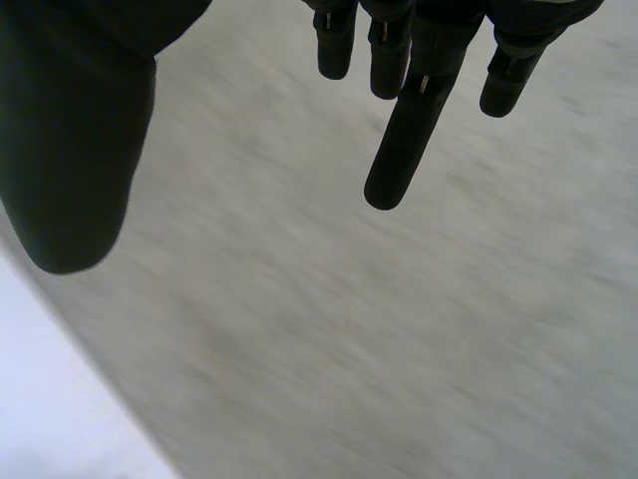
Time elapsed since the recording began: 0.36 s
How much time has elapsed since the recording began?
The elapsed time since the recording began is 0.36 s.

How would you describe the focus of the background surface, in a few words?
Blurred, with streaky smearing.

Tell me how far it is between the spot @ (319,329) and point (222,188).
26.1cm

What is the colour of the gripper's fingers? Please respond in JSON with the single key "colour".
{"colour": "black"}

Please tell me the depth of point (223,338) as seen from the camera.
57.9cm

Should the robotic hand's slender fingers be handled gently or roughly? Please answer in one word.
Gently

